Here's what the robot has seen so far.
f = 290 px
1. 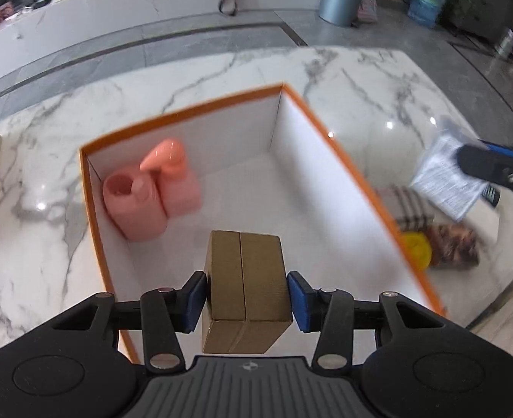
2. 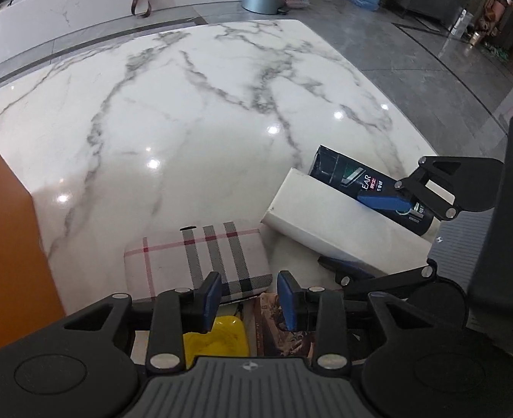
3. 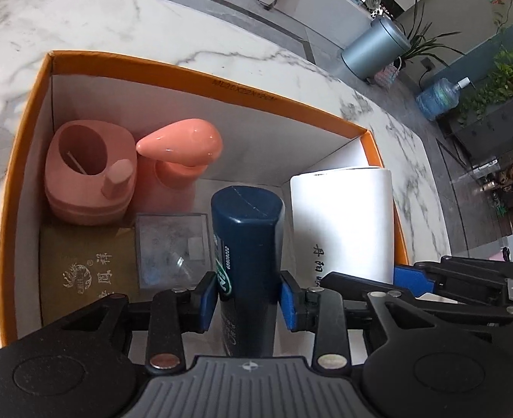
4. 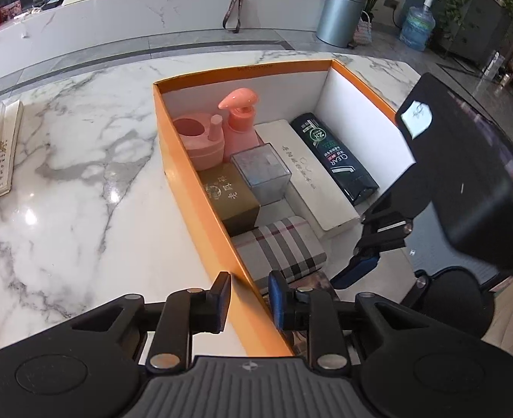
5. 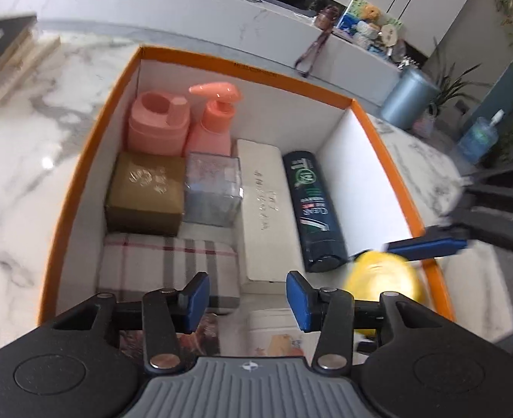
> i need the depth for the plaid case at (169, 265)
19.7 cm.
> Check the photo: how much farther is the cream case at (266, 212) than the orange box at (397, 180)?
4.5 cm.
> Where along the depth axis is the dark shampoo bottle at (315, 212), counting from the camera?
26.8 cm.
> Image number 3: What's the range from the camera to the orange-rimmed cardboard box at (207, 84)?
12.7 cm.
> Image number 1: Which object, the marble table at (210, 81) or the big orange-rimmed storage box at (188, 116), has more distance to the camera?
The marble table.
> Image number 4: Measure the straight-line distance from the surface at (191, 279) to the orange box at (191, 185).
10.5 cm.
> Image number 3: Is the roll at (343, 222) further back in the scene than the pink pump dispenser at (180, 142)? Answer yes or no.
Yes.
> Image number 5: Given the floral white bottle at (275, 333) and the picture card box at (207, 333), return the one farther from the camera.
The floral white bottle.
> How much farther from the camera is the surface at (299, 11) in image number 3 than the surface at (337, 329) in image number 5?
125.6 cm.
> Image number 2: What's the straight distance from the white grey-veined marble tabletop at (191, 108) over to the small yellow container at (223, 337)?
23.9 cm.
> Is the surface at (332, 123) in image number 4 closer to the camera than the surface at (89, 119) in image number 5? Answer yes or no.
No.
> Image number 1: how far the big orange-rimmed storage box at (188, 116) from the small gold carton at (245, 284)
17.9 cm.
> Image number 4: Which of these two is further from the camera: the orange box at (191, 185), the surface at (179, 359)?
The orange box at (191, 185).
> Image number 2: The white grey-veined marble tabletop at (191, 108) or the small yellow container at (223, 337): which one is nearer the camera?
The small yellow container.
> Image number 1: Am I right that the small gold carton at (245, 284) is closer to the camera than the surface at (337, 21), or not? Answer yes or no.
Yes.
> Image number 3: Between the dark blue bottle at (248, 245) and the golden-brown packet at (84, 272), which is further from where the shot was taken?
The golden-brown packet.
